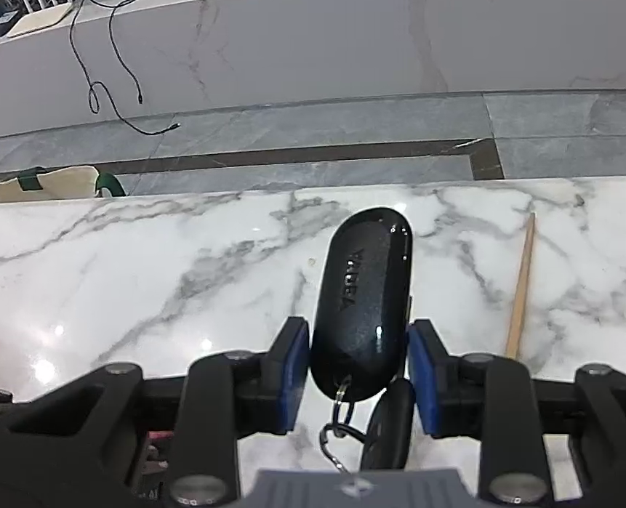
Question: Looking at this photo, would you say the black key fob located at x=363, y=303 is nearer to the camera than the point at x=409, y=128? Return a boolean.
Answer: true

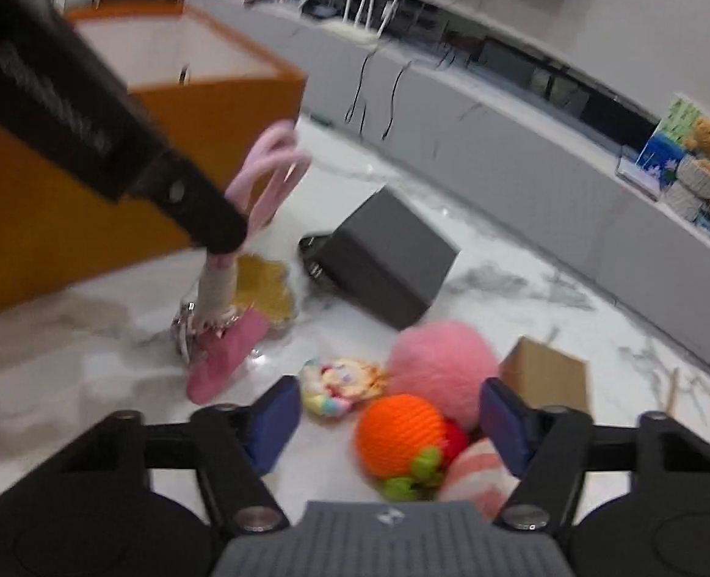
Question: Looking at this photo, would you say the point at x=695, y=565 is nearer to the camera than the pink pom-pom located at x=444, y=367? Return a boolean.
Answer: true

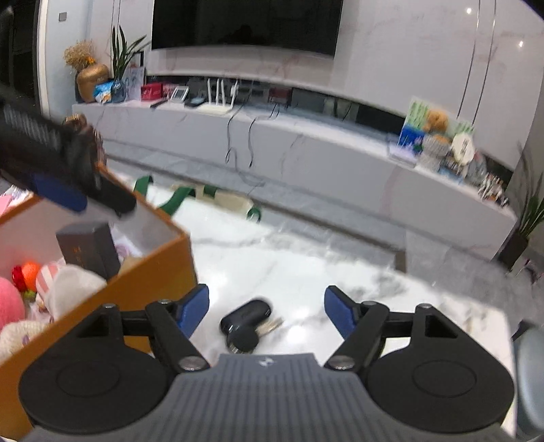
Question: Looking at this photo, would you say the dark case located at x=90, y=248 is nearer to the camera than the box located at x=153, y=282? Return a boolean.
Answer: false

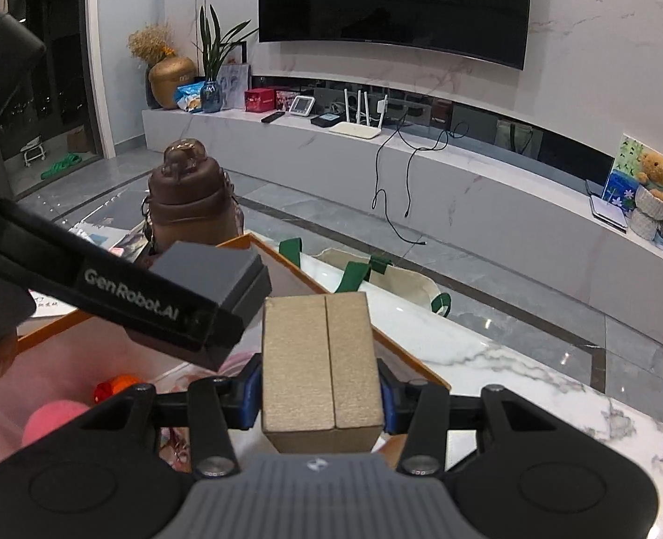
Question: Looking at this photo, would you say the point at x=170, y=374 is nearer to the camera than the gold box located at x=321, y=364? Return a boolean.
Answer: false

